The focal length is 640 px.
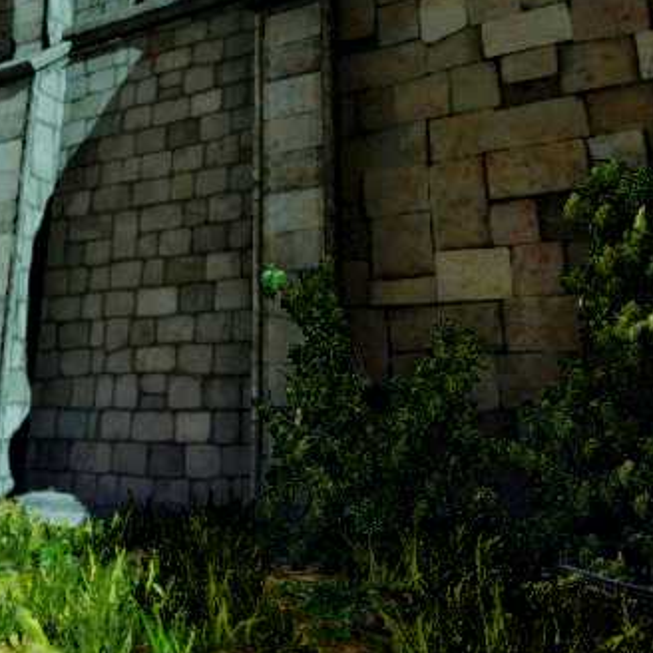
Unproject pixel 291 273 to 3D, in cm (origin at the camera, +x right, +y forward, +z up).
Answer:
(-33, 557, 48)

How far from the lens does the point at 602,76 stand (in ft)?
18.3

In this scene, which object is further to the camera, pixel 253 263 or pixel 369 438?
pixel 253 263

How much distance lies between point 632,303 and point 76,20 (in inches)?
280

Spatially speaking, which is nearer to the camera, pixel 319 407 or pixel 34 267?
pixel 319 407

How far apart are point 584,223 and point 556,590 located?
120 inches

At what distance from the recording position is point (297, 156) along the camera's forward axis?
5.71 meters

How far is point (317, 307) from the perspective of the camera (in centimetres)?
518

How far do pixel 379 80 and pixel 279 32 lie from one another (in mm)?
1079

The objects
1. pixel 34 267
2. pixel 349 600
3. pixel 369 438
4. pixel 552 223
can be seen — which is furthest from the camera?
pixel 34 267

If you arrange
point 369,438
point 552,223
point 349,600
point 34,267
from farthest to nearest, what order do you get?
point 34,267, point 552,223, point 369,438, point 349,600

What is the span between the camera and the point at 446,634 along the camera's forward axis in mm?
3459

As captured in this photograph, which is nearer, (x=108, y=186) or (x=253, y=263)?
(x=253, y=263)

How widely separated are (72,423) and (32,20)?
509cm

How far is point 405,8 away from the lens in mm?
6222

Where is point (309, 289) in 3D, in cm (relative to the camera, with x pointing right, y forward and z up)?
(-16, 516, 31)

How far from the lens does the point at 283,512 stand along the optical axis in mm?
5014

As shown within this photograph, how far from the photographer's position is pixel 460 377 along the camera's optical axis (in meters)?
5.04

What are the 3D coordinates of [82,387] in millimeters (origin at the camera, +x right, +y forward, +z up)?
(-2630, 6605, -643)

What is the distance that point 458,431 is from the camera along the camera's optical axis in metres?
5.04

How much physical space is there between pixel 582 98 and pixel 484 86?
79 centimetres

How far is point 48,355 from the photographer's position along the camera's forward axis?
6811 millimetres

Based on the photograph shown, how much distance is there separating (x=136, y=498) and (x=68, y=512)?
714 millimetres
